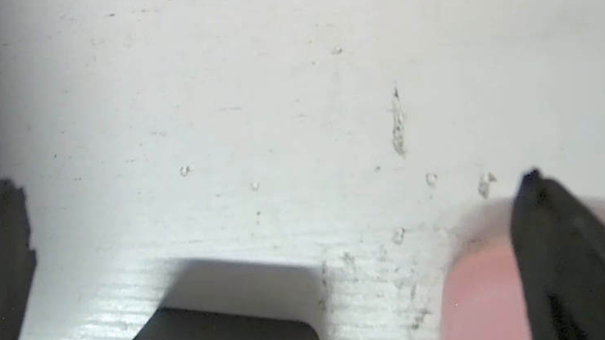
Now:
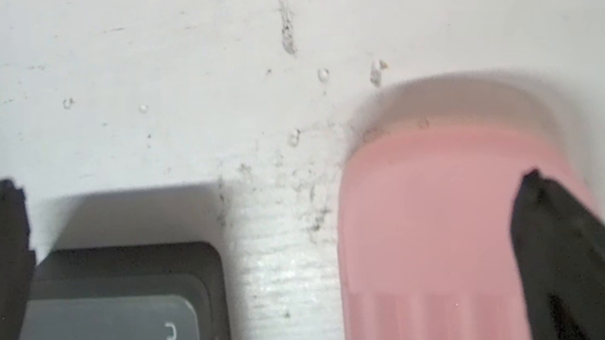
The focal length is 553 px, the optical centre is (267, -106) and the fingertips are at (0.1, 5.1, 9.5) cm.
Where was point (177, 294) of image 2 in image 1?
out of view
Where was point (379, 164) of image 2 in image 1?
[483, 274]
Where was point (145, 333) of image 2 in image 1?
out of view
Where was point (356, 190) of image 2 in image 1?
[458, 296]
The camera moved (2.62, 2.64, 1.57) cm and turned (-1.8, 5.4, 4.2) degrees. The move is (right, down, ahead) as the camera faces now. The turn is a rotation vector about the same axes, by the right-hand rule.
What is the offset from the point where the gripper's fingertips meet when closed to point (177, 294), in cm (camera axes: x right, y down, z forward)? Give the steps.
Same point in image 1: out of view, so can't triangulate
Depth ≈ 16.4 cm
Right of the camera ≈ -2.7 cm
Down from the camera ≈ 11.1 cm
From the fingertips = (right, down, depth) − fingertips = (-2.7, 11.1, 16.4) − (0.1, 5.1, 9.5) = (-2.8, 6.0, 6.9) cm
Between the fingers? no
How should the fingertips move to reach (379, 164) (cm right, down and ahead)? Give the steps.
Same point in image 1: (483, 274)
Lens distortion: small
With the camera's turn undone = (483, 274) rotated by (1.8, -5.4, -4.2) degrees = (446, 223)
Shift in x = 446 − 379 = 67 px
Pixels from centre = 446 − 267 = 179 px
Depth = (focal length × move right − pixels from centre × move ahead) / shift = (553 × 2.62 − 179 × 1.57) / 67 = (1448.86 − 281.03) / 67 = 1167.83 / 67 = 17.4 cm
Right of the camera ≈ 3.6 cm
Down from the camera ≈ 8.0 cm
From the fingertips = (right, down, depth) − fingertips = (3.6, 8.0, 17.4) − (0.1, 5.1, 9.5) = (3.5, 2.9, 7.9) cm
Between the fingers? no
